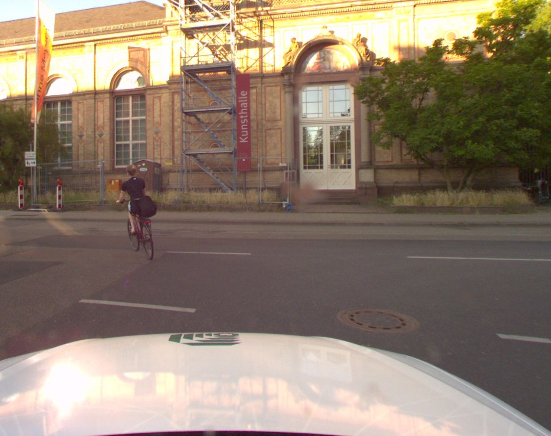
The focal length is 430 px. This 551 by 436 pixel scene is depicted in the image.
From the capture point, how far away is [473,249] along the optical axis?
31.6 ft

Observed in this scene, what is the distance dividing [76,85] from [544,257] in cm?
2370

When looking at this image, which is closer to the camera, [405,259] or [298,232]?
[405,259]

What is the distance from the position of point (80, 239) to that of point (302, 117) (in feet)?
47.0

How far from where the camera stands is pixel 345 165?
2201 centimetres

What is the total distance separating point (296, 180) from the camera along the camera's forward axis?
68.7 feet

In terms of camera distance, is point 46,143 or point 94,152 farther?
point 94,152

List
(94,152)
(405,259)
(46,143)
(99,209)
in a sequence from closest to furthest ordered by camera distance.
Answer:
(405,259) < (99,209) < (46,143) < (94,152)

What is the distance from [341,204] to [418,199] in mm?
3684

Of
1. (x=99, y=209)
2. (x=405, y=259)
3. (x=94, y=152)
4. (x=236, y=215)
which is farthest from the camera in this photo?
(x=94, y=152)

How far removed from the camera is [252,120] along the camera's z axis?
21752 mm

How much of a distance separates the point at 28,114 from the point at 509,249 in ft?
69.2

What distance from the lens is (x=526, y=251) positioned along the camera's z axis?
9.48 metres

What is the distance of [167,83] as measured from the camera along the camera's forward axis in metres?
22.6

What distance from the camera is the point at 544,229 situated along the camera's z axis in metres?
14.5

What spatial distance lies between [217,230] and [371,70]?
41.1ft

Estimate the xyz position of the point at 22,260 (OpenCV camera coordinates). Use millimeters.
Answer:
(-4670, 805, 7365)

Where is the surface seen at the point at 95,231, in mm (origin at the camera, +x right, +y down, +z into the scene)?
(-5370, 439, 12186)

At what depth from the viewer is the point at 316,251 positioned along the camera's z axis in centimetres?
913

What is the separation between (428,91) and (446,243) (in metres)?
9.66

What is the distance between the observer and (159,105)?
22960mm

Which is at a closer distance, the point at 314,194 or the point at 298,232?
the point at 298,232

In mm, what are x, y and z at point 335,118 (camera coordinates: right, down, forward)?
(2847, -4908, 21820)
